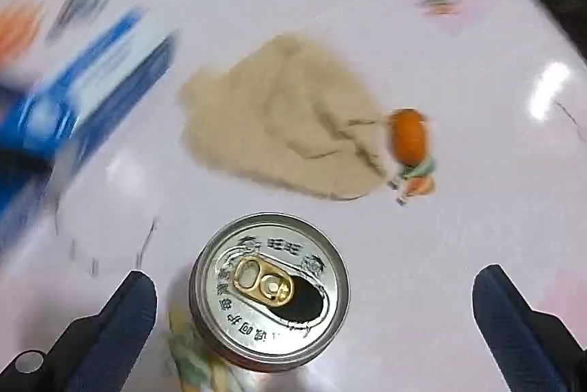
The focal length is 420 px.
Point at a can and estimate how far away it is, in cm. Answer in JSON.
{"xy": [268, 288], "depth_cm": 14.7}
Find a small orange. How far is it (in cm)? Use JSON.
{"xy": [408, 122], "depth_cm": 29.0}
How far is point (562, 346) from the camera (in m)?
0.07
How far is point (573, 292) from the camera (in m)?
0.28
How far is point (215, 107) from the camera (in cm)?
27.5
